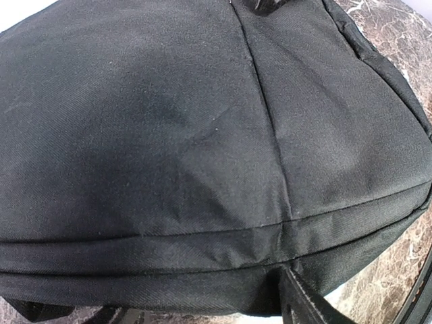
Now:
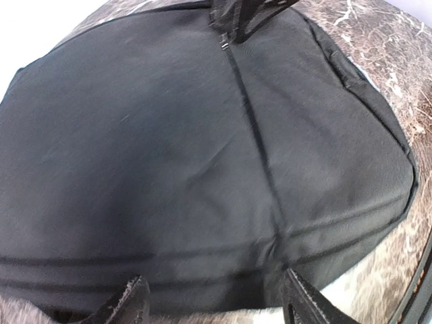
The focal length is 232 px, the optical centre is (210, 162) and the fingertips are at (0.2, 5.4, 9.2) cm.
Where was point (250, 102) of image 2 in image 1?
[257, 63]
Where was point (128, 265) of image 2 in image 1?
[108, 247]
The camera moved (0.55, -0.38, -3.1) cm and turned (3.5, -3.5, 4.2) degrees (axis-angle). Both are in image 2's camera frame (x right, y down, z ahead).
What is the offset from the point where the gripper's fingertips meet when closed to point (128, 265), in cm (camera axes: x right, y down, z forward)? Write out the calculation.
In image 1: (108, 247)
Lens distortion: too large to triangulate
Depth by eye ≈ 13.4 cm
Right of the camera ≈ -5.3 cm
Down from the camera ≈ 6.7 cm
From the fingertips = (right, down, depth) - fingertips = (-5.3, 6.7, 13.4) - (0.2, 5.4, 9.2) = (-5.5, 1.3, 4.2) cm
Between the fingers? no
